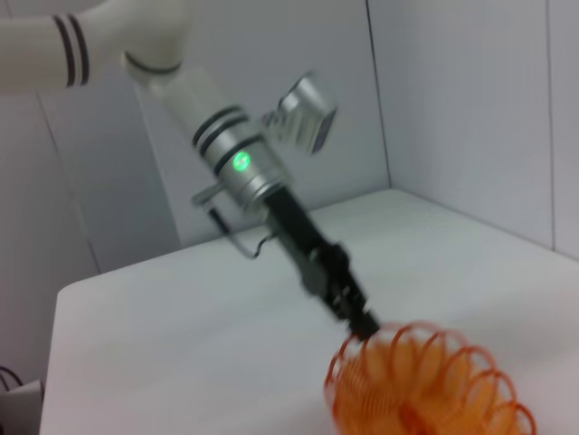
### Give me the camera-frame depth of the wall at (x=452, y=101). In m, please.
0.763 meters

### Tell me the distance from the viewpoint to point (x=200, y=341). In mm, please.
630 millimeters

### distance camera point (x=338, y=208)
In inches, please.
37.6 inches

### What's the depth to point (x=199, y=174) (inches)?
35.5 inches

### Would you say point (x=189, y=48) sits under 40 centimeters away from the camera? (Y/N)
N

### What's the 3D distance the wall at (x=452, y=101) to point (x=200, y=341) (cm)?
46.5 centimeters

